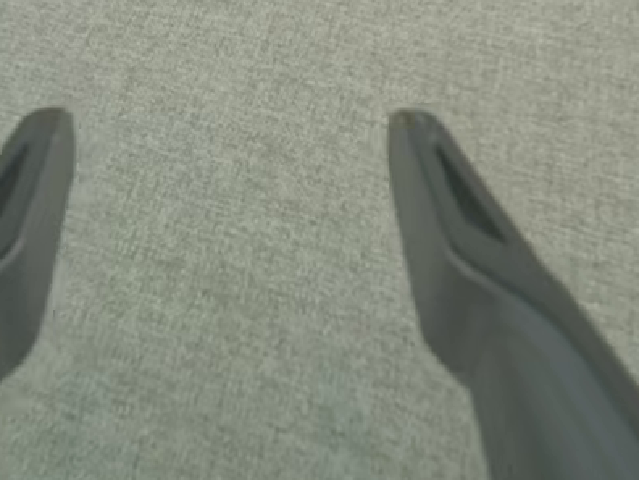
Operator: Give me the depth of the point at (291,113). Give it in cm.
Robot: 16.0 centimeters.
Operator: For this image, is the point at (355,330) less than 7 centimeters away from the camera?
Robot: No.
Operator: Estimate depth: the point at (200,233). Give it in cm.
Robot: 14.9 centimeters.
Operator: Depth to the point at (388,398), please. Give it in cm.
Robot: 14.2 centimeters.
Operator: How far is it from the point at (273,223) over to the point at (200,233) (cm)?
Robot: 1.4 centimeters.
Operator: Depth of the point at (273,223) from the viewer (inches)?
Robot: 5.9 inches.
